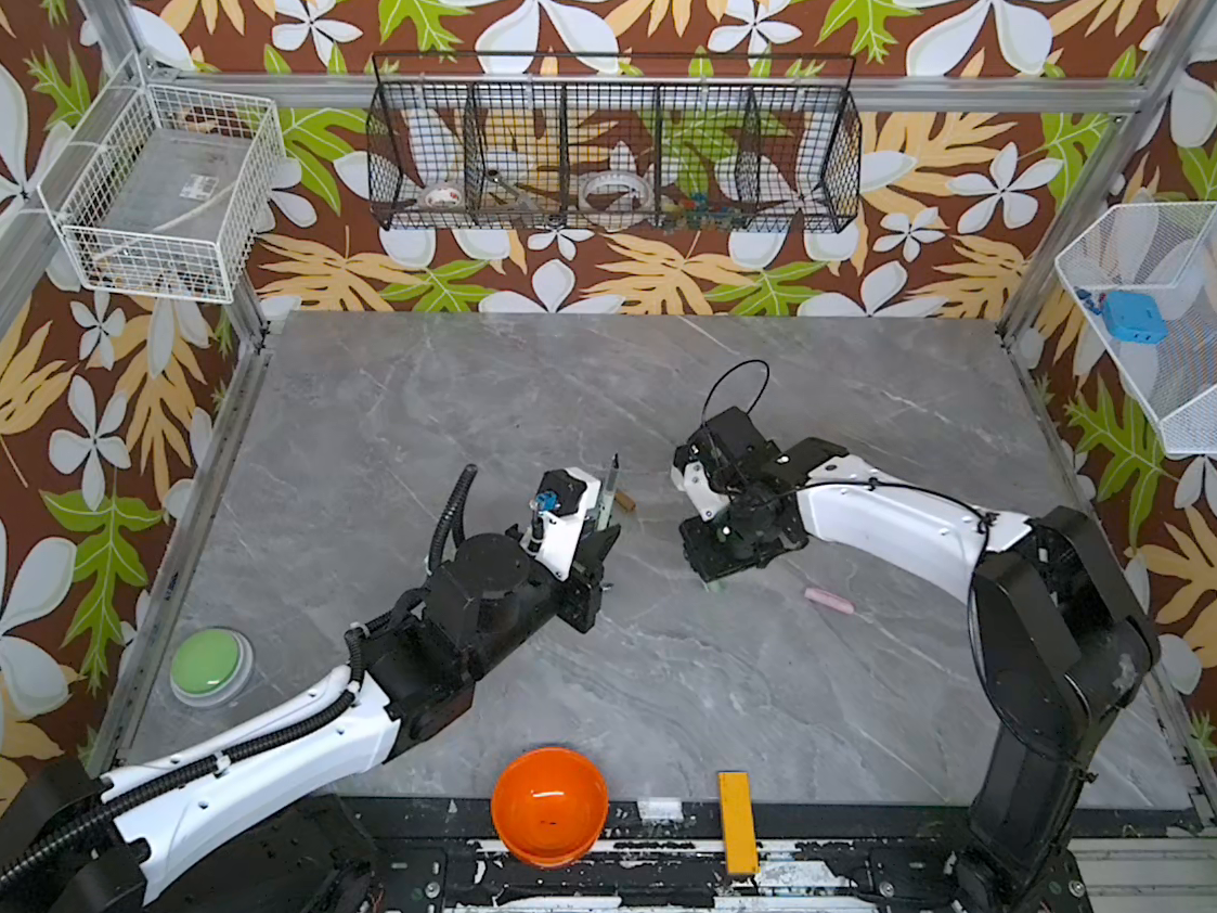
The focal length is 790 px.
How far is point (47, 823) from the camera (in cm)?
42.2
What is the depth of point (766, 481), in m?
0.69
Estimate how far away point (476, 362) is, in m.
1.20
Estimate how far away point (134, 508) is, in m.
0.96
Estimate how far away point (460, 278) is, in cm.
119.9
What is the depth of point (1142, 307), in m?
0.88
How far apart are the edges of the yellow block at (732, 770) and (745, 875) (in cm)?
9.2
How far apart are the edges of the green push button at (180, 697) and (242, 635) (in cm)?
8.6
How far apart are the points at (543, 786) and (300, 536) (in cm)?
43.5
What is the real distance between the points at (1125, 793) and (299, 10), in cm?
121.6
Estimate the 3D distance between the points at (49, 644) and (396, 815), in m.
0.39
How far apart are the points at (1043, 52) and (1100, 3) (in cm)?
6.9
